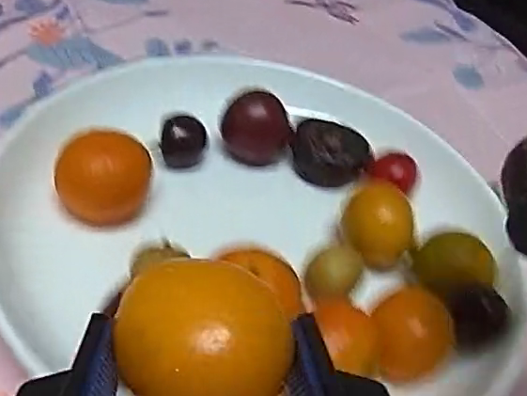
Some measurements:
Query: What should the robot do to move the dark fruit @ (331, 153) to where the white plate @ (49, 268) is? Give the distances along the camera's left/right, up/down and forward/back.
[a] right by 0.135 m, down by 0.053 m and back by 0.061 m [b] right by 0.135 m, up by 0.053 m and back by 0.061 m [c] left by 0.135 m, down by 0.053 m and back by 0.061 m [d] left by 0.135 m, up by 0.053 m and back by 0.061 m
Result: c
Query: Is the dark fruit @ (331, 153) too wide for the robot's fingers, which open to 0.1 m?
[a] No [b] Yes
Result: a
